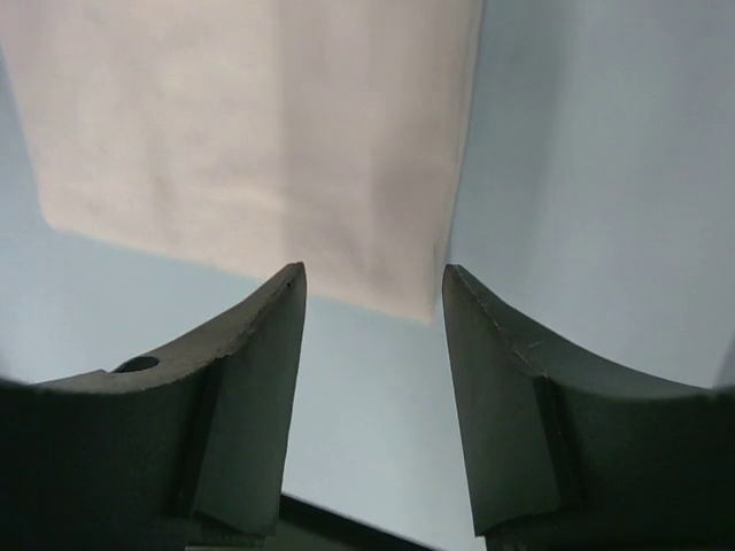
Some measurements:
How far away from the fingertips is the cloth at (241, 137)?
approximately 11.5 centimetres
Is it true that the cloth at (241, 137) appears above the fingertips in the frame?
yes
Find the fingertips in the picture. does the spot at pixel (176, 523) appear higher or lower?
lower
